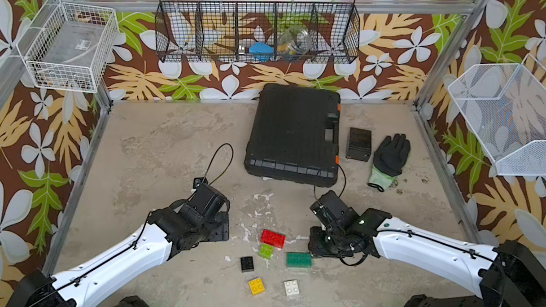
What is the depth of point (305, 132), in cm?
104.0
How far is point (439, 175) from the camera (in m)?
1.07
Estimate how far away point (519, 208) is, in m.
0.81
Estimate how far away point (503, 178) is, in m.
0.86
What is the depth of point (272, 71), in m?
1.16
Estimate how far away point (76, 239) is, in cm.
90.8
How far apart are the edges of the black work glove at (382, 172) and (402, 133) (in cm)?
16.8
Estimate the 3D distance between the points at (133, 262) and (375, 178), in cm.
75.9
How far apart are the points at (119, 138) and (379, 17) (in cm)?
93.0
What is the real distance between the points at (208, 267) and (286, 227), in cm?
23.9
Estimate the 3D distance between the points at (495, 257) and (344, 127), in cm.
70.8
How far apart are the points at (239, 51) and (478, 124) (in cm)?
72.2
